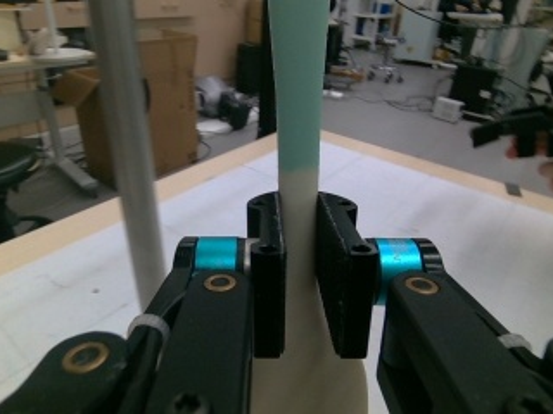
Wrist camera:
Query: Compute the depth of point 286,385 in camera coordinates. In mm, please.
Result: 98mm
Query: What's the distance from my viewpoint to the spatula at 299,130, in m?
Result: 0.090m
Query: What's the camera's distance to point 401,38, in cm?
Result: 470.7cm
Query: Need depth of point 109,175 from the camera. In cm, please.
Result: 179.8cm
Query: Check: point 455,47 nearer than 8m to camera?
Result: yes
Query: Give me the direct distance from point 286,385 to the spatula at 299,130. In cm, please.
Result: 6.5cm
